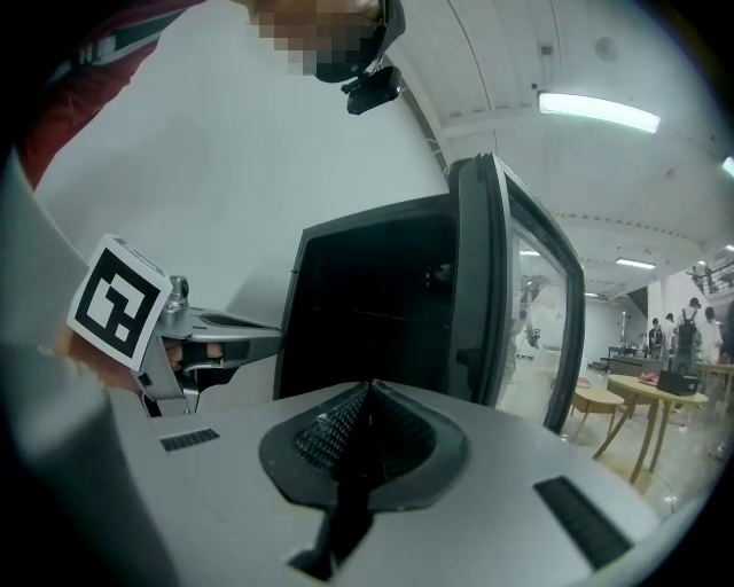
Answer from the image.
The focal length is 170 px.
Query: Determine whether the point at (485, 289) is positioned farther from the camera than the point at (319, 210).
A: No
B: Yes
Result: A: No
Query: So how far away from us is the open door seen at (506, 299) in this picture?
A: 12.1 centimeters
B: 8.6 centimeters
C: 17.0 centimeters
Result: A: 12.1 centimeters
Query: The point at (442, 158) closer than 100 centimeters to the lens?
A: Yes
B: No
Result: B: No
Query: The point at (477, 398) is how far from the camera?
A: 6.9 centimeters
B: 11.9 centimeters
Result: B: 11.9 centimeters
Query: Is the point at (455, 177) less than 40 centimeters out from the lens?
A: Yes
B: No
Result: A: Yes
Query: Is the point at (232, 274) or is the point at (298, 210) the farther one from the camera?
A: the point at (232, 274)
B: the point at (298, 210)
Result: B: the point at (298, 210)
